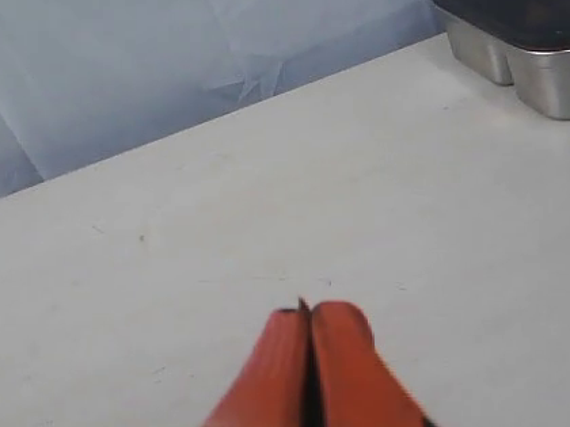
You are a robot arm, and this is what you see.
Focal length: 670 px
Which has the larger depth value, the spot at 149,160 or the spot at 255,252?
The spot at 149,160
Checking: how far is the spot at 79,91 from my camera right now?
Around 67.5 centimeters
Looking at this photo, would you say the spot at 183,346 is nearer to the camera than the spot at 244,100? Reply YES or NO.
YES
